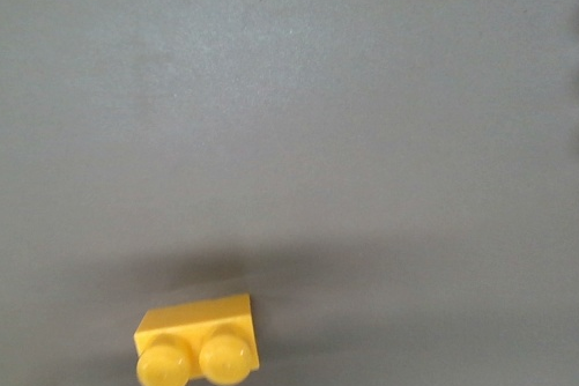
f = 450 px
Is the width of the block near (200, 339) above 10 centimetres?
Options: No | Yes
No

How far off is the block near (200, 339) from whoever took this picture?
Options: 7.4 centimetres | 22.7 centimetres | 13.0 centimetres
22.7 centimetres

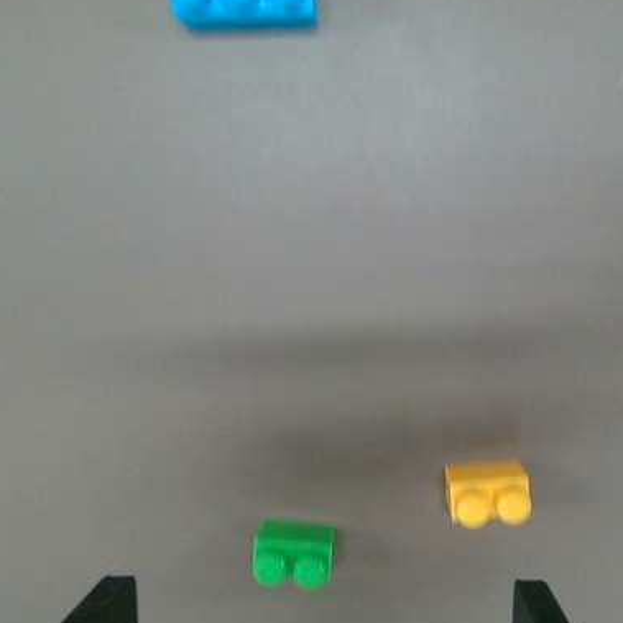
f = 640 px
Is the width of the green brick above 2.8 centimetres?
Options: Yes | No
Yes

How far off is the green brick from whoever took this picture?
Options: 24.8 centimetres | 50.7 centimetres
50.7 centimetres

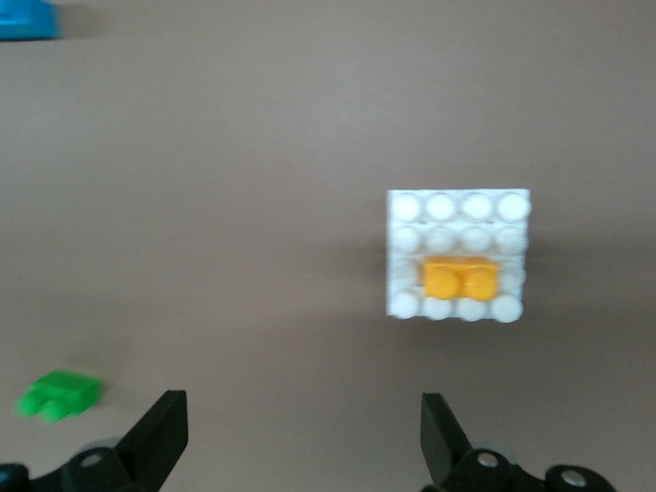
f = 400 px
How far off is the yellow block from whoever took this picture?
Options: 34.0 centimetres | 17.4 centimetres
34.0 centimetres

